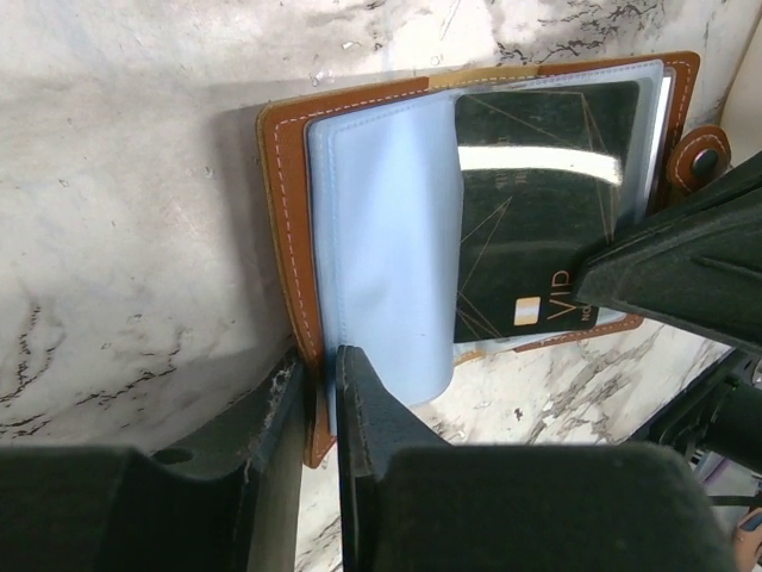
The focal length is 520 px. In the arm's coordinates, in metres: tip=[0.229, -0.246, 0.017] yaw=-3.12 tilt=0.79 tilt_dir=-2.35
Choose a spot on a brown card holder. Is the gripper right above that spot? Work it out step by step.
Brown card holder: at (283, 118)
Where the gripper would land: (311, 348)
Error right in the image ≈ -0.014 m
Error up in the image ≈ 0.066 m
Image right, in the arm's axes = (cos(yaw), sin(yaw)) = (cos(-3.12), sin(-3.12)) = (-1.000, -0.022)
Image up, in the arm's axes = (-sin(yaw), cos(yaw)) = (0.022, -1.000)
Move = error right × image right + error up × image up = -0.014 × (-1.000, -0.022) + 0.066 × (0.022, -1.000) = (0.015, -0.066) m
New position = tip + move = (0.229, -0.246) + (0.015, -0.066) = (0.244, -0.312) m
Distance to move = √(0.015² + (-0.066)²) = 0.068 m
Lined up (within 0.02 m)? 0.068 ≥ 0.02, so no
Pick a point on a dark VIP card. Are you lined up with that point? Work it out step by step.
Dark VIP card: at (543, 137)
Where the gripper would land: (311, 348)
Error right in the image ≈ 0.067 m
Error up in the image ≈ 0.060 m
Image right, in the arm's axes = (cos(yaw), sin(yaw)) = (cos(-3.12), sin(-3.12)) = (-1.000, -0.022)
Image up, in the arm's axes = (-sin(yaw), cos(yaw)) = (0.022, -1.000)
Move = error right × image right + error up × image up = 0.067 × (-1.000, -0.022) + 0.060 × (0.022, -1.000) = (-0.066, -0.061) m
New position = tip + move = (0.229, -0.246) + (-0.066, -0.061) = (0.163, -0.307) m
Distance to move = √((-0.066)² + (-0.061)²) = 0.090 m
Lined up (within 0.02 m)? 0.090 ≥ 0.02, so no
